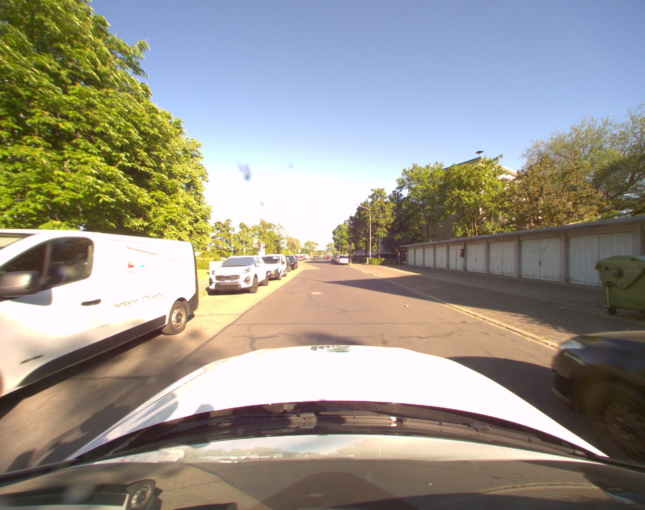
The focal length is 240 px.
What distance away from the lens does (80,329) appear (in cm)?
296

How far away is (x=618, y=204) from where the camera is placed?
25.0 meters

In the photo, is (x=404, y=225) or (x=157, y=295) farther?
(x=404, y=225)

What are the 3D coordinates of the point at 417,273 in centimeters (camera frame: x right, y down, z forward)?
(745, 165, 1992)

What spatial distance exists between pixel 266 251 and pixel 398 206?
32.7m

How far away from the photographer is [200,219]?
24816mm

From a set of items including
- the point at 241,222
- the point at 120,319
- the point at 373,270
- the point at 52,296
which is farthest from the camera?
the point at 241,222

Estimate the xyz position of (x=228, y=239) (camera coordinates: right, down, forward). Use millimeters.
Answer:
(-20443, -2781, 49840)

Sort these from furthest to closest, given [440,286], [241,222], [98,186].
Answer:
[241,222] → [440,286] → [98,186]

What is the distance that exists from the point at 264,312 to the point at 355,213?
3388 centimetres

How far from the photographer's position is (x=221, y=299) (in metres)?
8.86

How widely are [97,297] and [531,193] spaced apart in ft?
91.0

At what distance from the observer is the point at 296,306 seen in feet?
23.7

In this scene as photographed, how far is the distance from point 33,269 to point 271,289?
8.79m

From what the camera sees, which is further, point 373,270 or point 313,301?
point 373,270

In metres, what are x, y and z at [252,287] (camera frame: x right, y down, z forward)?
(-3.16, 1.44, 10.20)

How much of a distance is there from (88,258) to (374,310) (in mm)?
5946

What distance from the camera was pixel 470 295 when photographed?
361 inches

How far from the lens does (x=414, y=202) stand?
3982cm

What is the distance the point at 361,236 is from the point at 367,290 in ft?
96.8

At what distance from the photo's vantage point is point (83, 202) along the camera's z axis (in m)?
6.95

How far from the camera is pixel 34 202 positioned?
7.61m

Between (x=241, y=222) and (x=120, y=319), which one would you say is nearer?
(x=120, y=319)
